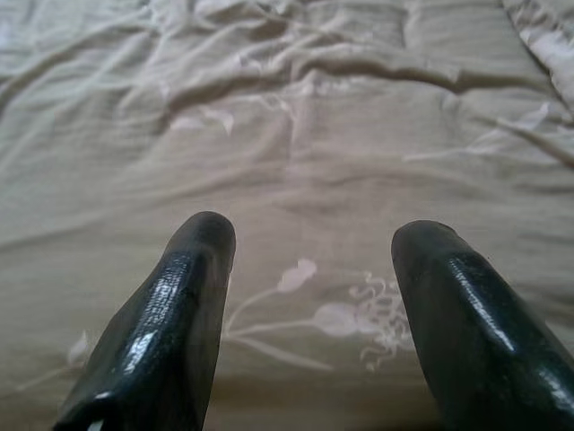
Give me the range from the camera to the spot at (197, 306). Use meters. From the lens, the spot at (197, 306) is about 0.064 m away.
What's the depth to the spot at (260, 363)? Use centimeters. The camera sees the spot at (260, 363) at a depth of 22.1 cm.
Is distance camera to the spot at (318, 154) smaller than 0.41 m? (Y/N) Y
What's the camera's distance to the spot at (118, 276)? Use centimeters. From the viewpoint of this photo, the spot at (118, 276) is 24.8 cm away.
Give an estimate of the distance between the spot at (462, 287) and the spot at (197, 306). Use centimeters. The direct distance between the spot at (462, 287) and the spot at (197, 306) works out to 4.8 cm.
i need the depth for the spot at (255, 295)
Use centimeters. The spot at (255, 295) has a depth from the camera of 23.5 cm.
